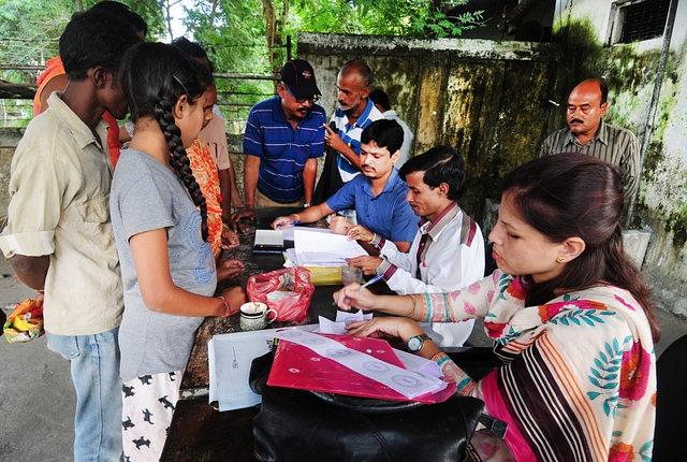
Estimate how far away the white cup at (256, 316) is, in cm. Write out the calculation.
Edges: (239, 316), (277, 316)
Actual size ≈ 12.3 cm
Apparent size = 277 - 239 = 38 px
Focal length ≈ 410 px
Distance = focal length · actual size / apparent size = 410 · 12.3 / 38 = 132.7 cm
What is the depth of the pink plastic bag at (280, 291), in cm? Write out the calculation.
Edges: (246, 291), (314, 291)
Actual size ≈ 24.7 cm
Apparent size = 314 - 246 = 68 px
Distance = focal length · actual size / apparent size = 410 · 24.7 / 68 = 148.9 cm
